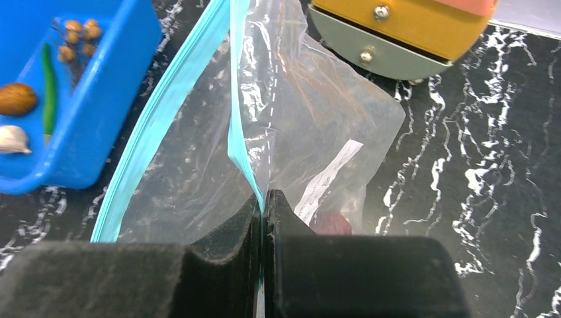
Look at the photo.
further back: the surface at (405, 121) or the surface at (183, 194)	surface at (405, 121)
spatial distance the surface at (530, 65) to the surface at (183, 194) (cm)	57
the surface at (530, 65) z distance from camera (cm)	46
